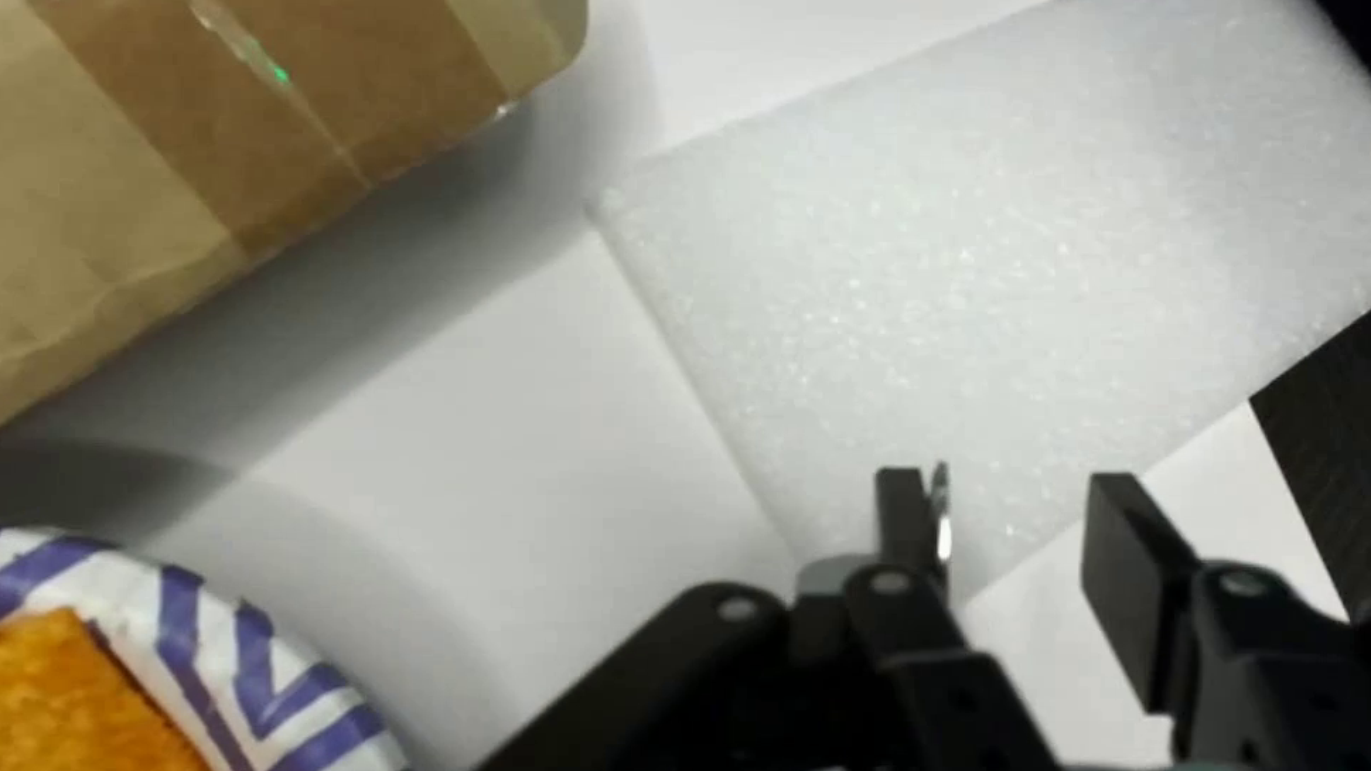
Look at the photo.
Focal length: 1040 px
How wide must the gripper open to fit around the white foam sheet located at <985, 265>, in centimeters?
11.6 centimeters, roughly.
